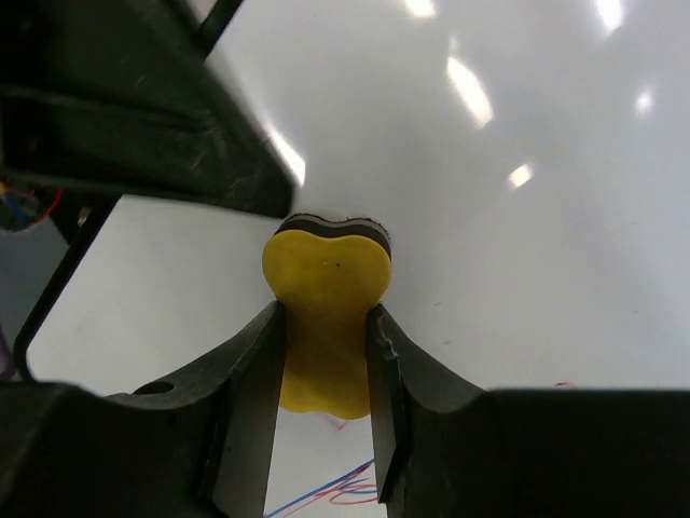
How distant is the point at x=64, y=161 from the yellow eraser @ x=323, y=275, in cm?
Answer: 8.4 centimeters
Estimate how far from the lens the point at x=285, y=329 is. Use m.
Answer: 0.144 meters
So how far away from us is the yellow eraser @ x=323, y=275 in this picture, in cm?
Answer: 13.4 centimeters
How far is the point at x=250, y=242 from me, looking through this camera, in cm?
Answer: 14.8 centimeters
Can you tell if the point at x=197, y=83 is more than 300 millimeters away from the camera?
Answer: No
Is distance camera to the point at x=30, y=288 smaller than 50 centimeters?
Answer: Yes
